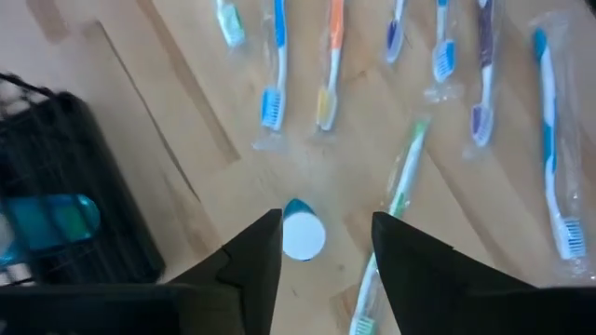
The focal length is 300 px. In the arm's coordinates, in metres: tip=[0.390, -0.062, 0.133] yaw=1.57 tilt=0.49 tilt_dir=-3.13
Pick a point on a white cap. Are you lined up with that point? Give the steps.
White cap: at (304, 235)
Spot straight below the gripper: (319, 220)
Offset right in the image ≈ -0.008 m
Offset up in the image ≈ -0.009 m
Image right, in the arm's axes = (cos(yaw), sin(yaw)) = (cos(1.57), sin(1.57)) = (0.001, 1.000)
Image up, in the arm's axes = (-sin(yaw), cos(yaw)) = (-1.000, 0.001)
Move = offset right · image right + offset up · image up = -0.008 · (0.001, 1.000) + (-0.009) · (-1.000, 0.001) = (0.009, -0.008) m
Target = tip + move = (0.390, -0.062) + (0.009, -0.008) = (0.399, -0.070) m
Distance to move = √(0.009² + (-0.008)²) = 0.012 m
Lined up (within 0.02 m)? 0.012 < 0.02, so yes
